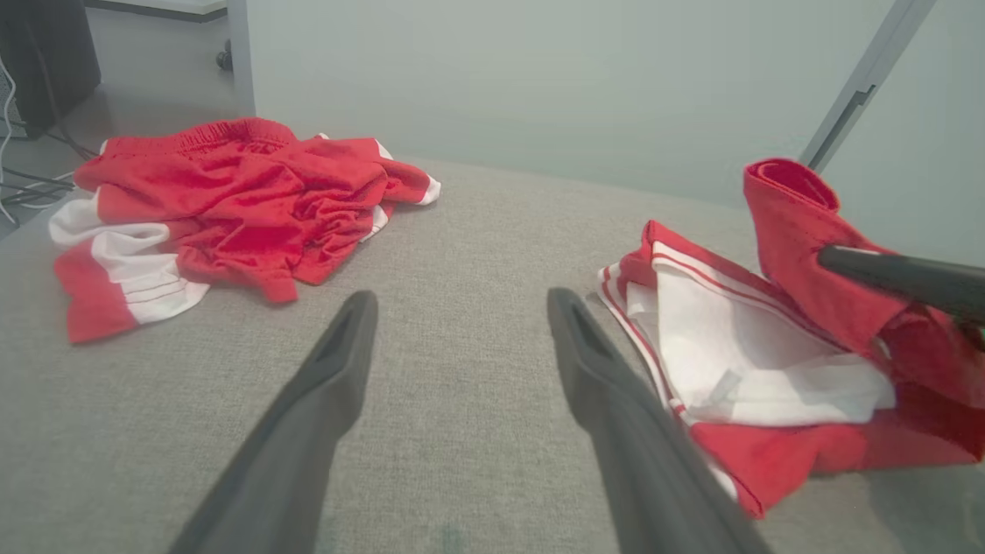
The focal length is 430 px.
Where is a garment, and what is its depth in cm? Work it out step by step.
Position in the image: (242, 205)
Endpoints: (60, 247), (427, 175)
Apparent span = sqrt((427 - 60)^2 + (247 - 175)^2) = 374 px
Physical span: about 22.3 cm
Distance from the camera = focal length * physical span / apparent span = 430 * 22.3 / 374 = 25.6 cm
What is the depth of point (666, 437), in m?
0.066
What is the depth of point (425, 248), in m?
0.297
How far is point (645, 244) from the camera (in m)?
0.255
